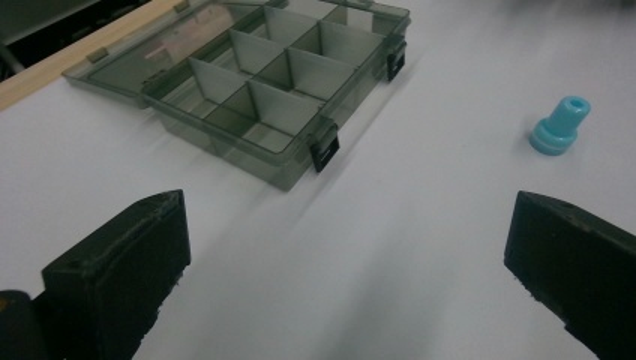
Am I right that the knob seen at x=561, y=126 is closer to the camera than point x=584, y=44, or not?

Yes

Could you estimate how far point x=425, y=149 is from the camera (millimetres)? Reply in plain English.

The z-distance from the camera to point x=425, y=149 is 246 millimetres.

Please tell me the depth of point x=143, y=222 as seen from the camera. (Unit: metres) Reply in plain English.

Point x=143, y=222 sits 0.068 metres from the camera.

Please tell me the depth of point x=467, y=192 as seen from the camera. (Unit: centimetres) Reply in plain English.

The estimated depth of point x=467, y=192 from the camera is 22.2 centimetres.

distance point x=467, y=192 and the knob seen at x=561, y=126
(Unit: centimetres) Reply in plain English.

distance from point x=467, y=192 to the knob seen at x=561, y=126 is roughly 7.7 centimetres

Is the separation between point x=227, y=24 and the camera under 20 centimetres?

No

